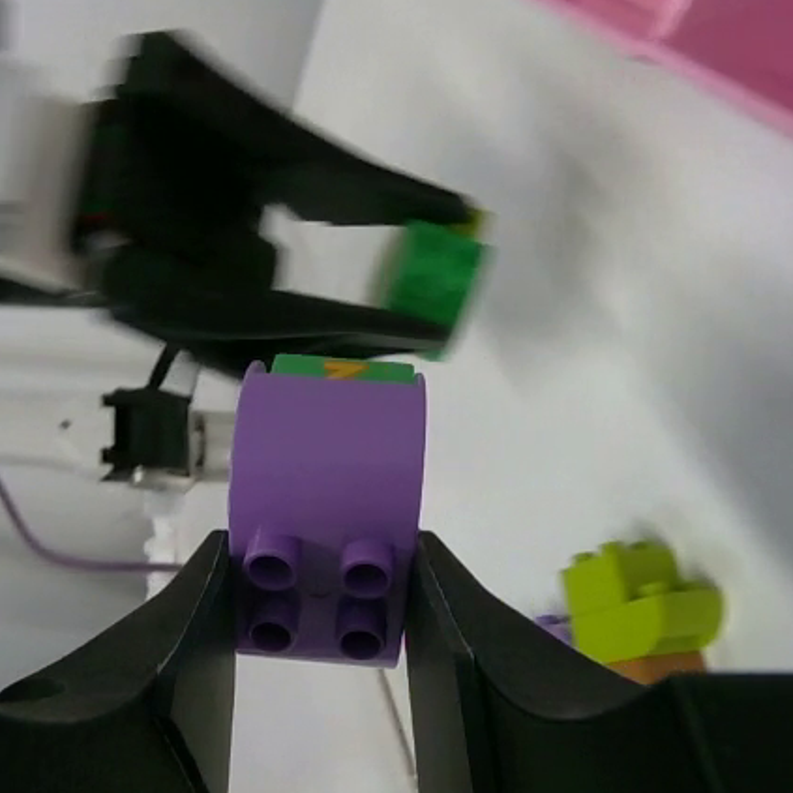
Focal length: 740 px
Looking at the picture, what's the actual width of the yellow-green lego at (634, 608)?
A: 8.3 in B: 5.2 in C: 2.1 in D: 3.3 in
C
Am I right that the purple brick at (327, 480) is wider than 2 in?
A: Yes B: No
B
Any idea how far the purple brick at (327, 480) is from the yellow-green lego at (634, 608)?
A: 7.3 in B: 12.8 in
A
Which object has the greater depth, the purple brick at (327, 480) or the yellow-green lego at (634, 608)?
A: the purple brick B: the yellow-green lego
B
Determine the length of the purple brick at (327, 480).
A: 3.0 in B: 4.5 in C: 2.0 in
C
